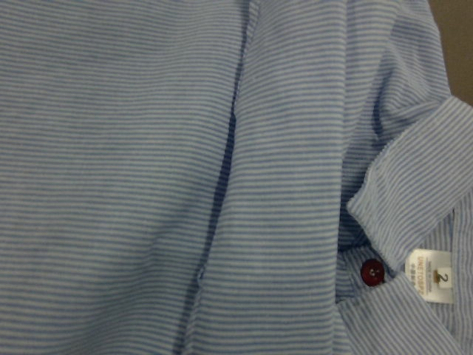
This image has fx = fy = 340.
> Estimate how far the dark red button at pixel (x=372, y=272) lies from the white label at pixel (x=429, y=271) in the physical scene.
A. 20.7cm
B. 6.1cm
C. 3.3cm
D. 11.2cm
C. 3.3cm
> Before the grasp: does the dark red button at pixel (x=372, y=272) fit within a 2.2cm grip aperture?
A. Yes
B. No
A. Yes
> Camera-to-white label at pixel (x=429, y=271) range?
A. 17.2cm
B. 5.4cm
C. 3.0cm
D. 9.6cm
A. 17.2cm
